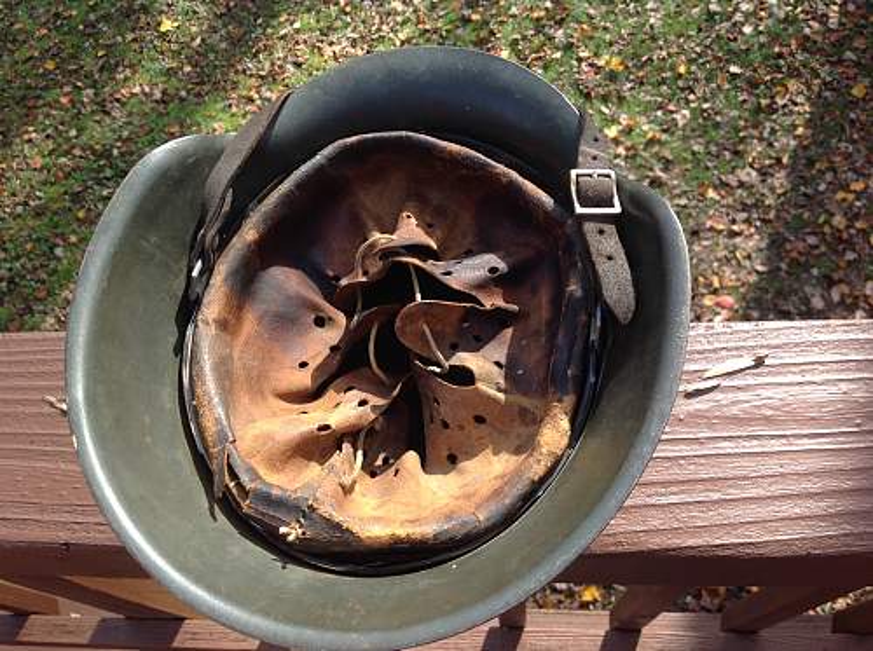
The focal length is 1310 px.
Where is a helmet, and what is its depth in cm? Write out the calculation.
Pixel: (378, 351)
Opposite edges: (110, 519), (645, 189)
Size in the image = sqrt((645 - 110)^2 + (519 - 189)^2) = 629 px
Actual size: about 25.9 cm
Distance = focal length * actual size / size in the image = 1310 * 25.9 / 629 = 53.9 cm
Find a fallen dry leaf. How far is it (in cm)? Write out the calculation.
Pixel: (734, 367)
Opposite edges: (701, 376), (765, 356)
Size in the image = sqrt((765 - 701)^2 + (376 - 356)^2) = 67 px
Actual size: about 2.9 cm
Distance = focal length * actual size / size in the image = 1310 * 2.9 / 67 = 56.7 cm
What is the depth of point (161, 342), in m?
0.536
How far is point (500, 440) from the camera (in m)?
0.540
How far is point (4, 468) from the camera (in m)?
0.584
